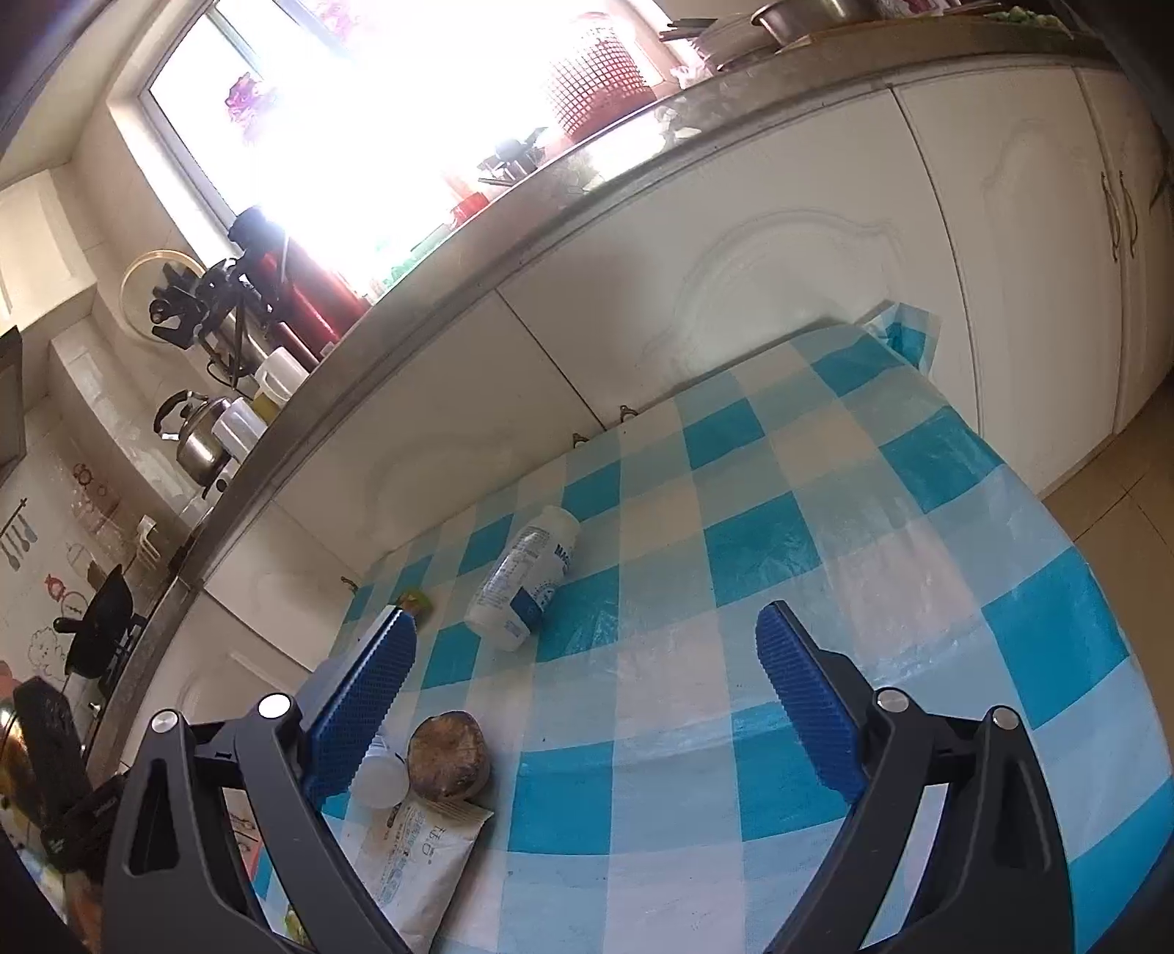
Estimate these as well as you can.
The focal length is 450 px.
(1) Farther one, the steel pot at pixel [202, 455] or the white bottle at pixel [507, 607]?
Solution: steel pot
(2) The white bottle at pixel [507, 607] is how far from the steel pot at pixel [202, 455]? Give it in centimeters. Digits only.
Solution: 93.0
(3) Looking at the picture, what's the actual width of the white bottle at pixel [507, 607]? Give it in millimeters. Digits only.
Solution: 39
